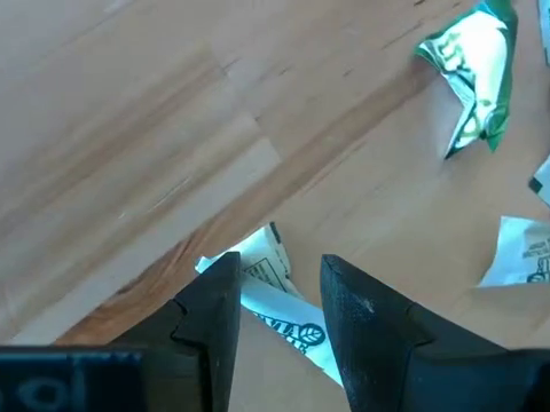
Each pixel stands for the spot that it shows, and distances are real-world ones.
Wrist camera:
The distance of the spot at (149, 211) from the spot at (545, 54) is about 6 inches.
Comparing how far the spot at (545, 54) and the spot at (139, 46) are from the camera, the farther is the spot at (545, 54).
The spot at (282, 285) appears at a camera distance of 5 inches.
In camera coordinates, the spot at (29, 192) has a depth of 4 inches.
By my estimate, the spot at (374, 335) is 3 inches from the camera.
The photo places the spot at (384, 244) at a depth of 5 inches.
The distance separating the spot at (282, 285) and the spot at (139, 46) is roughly 3 inches.
